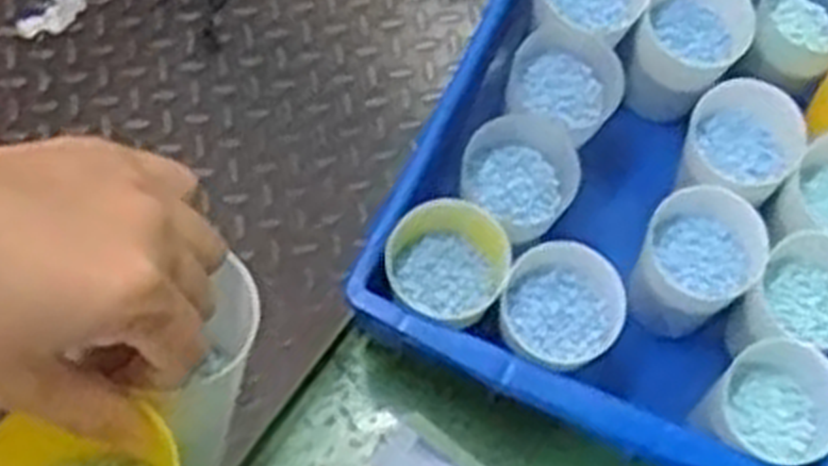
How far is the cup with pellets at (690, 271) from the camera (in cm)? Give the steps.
Opposite edges: (688, 186), (688, 334)
Physical size ≈ 8.5 cm
Apparent size = 334 - 186 = 148 px
Focal length ≈ 1300 px
Distance = focal length * physical size / apparent size = 1300 * 8.5 / 148 = 74.7 cm
